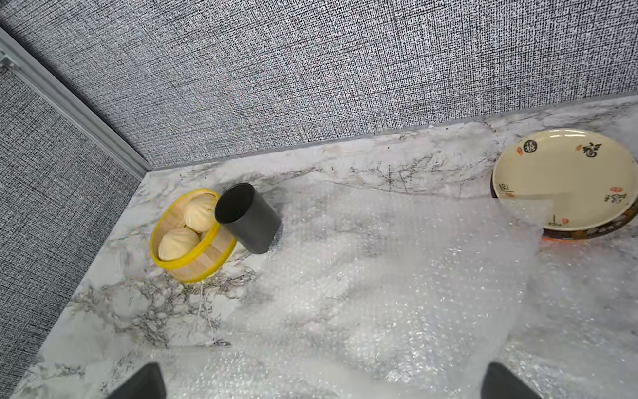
how far away is the spot at pixel [13, 376] from the camera in this shot
Use a full sentence. The picture puts the spot at pixel [13, 376] at a depth of 0.694 meters.
0.3 meters: is the plates at [567, 184] farther than that from the camera? Answer yes or no. Yes.
is the spot at pixel [488, 170] behind the spot at pixel [164, 79] depth-wise
Answer yes or no. No.
